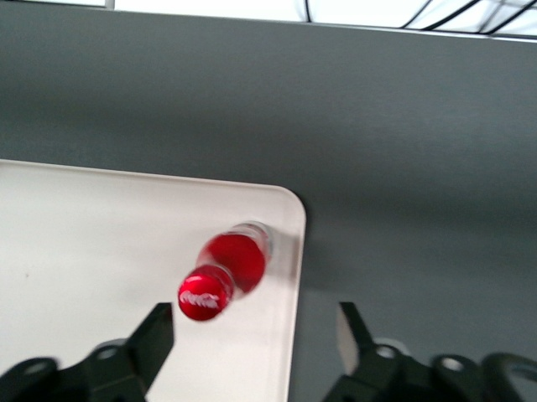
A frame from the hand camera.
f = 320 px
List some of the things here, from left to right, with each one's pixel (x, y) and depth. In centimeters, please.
- white tray: [86, 255]; 36.0 cm
- red Coca-Cola bottle: [230, 265]; 21.2 cm

